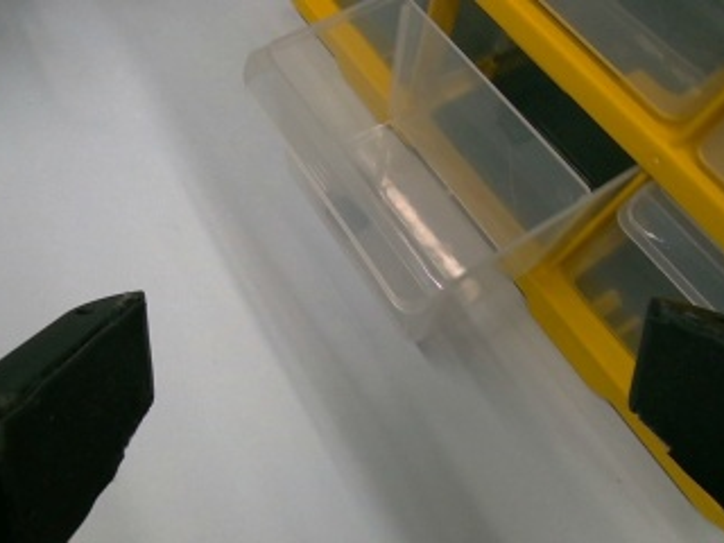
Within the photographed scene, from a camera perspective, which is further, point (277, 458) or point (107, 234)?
point (107, 234)

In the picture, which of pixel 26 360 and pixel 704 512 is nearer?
pixel 26 360

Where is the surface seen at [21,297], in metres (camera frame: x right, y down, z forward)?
(-0.177, 0.014, 0.246)

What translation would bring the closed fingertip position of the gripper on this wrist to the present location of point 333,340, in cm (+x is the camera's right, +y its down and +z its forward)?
(-1.8, 2.8, 13.6)

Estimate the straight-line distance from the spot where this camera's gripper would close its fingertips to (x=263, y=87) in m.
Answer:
0.111

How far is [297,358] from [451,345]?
78mm

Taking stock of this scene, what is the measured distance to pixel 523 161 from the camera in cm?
20.1

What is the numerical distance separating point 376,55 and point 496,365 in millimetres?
161

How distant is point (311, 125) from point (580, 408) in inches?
7.32

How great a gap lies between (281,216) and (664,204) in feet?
0.595

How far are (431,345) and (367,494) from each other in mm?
77

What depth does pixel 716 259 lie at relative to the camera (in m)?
0.163

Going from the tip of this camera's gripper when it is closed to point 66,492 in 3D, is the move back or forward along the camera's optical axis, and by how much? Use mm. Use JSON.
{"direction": "back", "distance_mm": 48}

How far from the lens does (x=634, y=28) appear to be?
155 millimetres

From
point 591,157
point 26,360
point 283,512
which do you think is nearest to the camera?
point 26,360

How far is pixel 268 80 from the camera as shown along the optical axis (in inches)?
7.16

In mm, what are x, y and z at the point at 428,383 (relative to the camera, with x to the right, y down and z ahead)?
(33, 55, 243)

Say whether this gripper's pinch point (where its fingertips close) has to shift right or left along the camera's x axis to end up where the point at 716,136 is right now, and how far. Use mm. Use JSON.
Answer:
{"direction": "right", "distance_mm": 102}

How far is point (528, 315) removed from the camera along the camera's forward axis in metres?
0.262

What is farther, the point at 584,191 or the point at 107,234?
the point at 107,234

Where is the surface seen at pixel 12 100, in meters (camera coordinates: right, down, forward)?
(-0.218, -0.107, 0.296)

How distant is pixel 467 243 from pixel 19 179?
25.9 cm

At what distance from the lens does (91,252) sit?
0.849 ft

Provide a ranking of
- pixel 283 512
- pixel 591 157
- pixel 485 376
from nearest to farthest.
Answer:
pixel 591 157
pixel 283 512
pixel 485 376

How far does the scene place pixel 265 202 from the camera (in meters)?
0.278

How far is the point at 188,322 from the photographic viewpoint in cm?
24.7

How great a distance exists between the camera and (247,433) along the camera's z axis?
0.748ft
